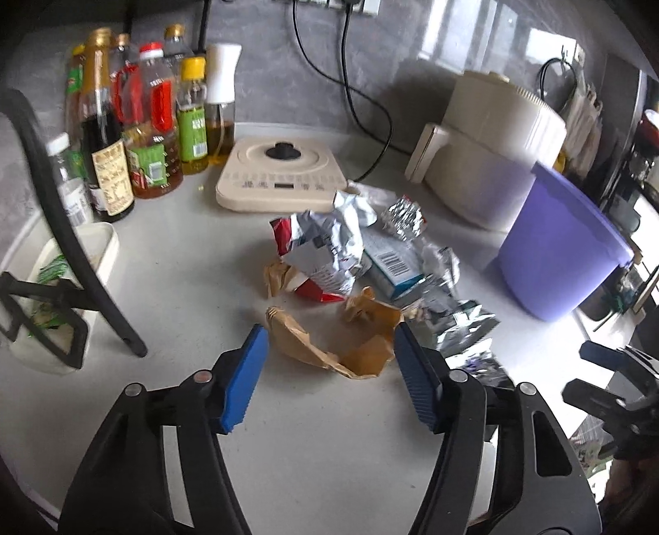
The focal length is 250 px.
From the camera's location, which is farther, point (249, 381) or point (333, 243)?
point (333, 243)

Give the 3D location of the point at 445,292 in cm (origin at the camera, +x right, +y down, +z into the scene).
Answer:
(9.9, 2.4, 19.7)

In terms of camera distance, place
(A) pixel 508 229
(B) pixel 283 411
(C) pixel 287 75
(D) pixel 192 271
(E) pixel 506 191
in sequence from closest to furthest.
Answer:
(B) pixel 283 411 → (D) pixel 192 271 → (E) pixel 506 191 → (C) pixel 287 75 → (A) pixel 508 229

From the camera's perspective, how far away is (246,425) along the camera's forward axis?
136 mm

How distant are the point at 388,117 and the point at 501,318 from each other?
0.411 m

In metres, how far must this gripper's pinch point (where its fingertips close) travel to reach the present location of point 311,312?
0.081

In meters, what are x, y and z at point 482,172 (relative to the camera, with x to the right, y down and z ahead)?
(0.237, -0.141, 0.319)

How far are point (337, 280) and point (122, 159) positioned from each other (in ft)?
0.945

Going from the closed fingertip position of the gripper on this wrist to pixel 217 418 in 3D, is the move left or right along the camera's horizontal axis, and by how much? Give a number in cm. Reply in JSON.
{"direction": "left", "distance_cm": 3.3}

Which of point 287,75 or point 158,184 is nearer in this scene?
point 158,184

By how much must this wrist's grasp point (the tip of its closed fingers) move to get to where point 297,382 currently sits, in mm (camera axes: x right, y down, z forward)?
(-22, 50, 36)

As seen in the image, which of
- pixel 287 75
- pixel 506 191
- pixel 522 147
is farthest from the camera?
pixel 287 75

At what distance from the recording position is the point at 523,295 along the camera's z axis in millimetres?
255

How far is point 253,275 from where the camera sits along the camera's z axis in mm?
227

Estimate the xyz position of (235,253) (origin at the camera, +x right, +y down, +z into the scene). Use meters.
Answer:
(-0.093, -0.010, 0.241)

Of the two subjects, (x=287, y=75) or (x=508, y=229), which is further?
(x=508, y=229)

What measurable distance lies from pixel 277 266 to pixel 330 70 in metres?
0.377

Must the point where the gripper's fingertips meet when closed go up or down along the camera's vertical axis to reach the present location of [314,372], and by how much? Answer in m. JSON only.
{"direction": "down", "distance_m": 0.045}

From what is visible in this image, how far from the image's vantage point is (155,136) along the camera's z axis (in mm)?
233

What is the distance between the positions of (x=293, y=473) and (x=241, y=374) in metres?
0.101

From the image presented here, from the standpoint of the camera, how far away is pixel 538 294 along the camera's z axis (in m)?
0.236

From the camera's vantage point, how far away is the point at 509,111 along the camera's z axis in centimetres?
24.0

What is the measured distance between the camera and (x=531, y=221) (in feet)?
0.774

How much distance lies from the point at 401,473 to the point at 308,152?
1.404 ft

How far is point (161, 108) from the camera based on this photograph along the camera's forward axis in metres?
0.211

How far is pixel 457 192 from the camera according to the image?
36.8 centimetres

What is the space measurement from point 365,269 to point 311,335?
0.281 ft
